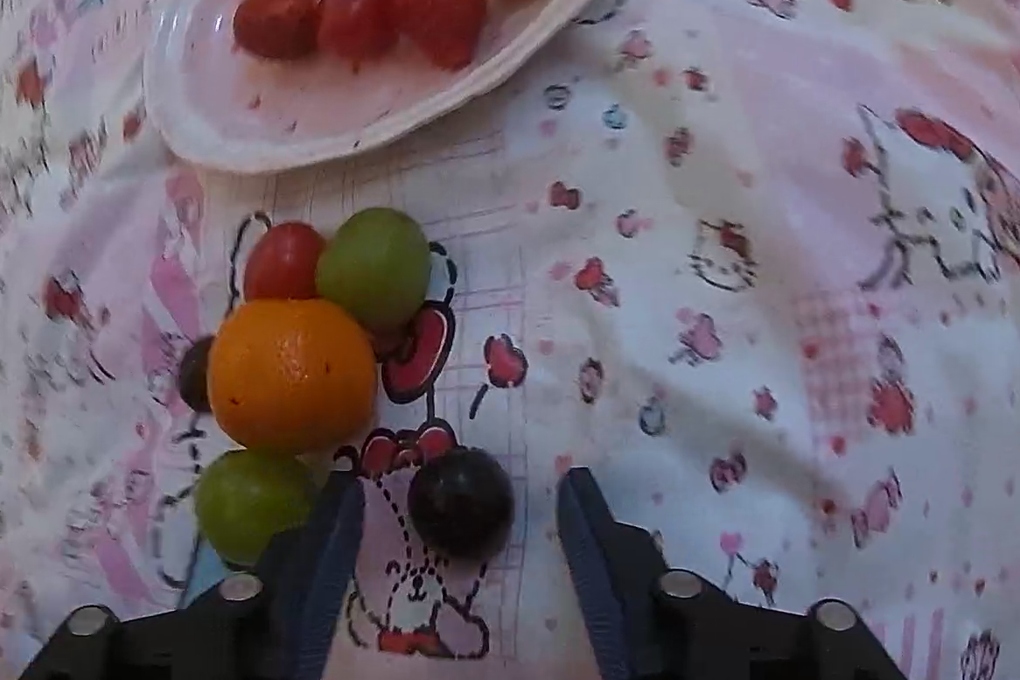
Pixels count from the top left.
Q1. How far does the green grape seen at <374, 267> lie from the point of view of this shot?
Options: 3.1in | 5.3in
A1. 5.3in

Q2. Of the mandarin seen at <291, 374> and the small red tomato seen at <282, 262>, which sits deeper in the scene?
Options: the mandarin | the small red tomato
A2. the small red tomato

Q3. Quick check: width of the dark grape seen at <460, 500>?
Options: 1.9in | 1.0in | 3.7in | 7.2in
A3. 1.0in

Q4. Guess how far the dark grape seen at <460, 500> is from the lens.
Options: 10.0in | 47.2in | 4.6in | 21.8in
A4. 4.6in

